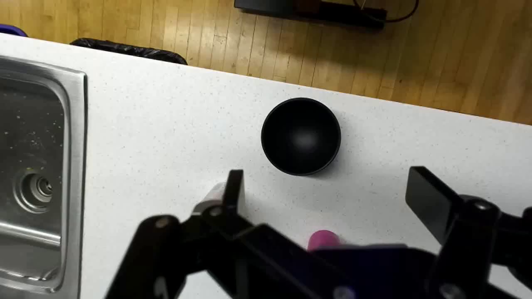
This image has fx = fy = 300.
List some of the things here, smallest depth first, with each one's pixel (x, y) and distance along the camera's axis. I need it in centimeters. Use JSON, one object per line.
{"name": "black bowl", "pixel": [300, 136], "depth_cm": 52.5}
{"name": "stainless steel sink", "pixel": [43, 107], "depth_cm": 63.3}
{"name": "black trash bag", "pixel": [150, 53], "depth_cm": 119.9}

